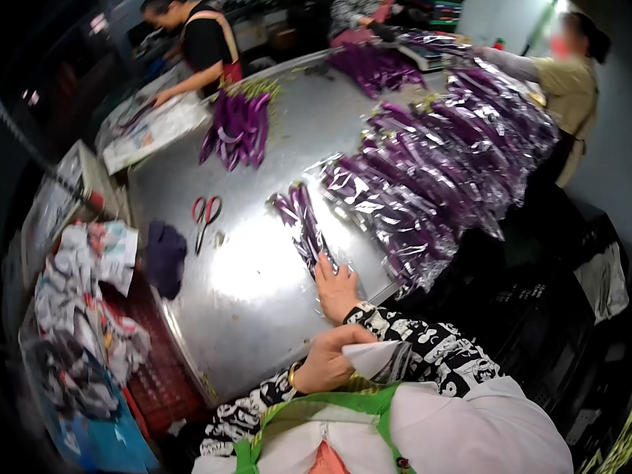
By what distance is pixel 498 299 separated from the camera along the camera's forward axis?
76.5 centimetres

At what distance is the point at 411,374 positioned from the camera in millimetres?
349

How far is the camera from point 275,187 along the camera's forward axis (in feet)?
2.321

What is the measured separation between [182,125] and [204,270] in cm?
68.3

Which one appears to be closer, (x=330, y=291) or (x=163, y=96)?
(x=330, y=291)

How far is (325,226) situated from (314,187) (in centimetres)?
10.9

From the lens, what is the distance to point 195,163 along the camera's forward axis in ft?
2.553

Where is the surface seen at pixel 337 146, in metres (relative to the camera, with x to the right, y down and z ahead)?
(0.069, -0.298, 0.762)

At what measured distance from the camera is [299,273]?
0.602m

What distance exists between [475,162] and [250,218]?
2.068ft

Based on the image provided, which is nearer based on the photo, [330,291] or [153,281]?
[330,291]

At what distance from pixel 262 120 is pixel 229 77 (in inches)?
13.20

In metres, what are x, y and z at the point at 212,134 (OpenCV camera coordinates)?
(-0.392, -0.380, 0.791)

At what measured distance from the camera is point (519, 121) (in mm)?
524

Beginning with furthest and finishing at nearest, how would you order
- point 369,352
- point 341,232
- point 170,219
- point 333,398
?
point 170,219 → point 341,232 → point 369,352 → point 333,398

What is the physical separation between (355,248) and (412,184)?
0.227 meters

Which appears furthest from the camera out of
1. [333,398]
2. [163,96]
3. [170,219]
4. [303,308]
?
[163,96]

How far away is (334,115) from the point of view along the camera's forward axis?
82.1 centimetres

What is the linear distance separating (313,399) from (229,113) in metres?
0.930

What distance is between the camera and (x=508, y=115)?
54.0 centimetres

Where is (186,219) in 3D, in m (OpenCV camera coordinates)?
(-0.427, -0.057, 0.716)

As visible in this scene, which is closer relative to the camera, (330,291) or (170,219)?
(330,291)

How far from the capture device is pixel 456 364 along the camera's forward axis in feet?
0.876
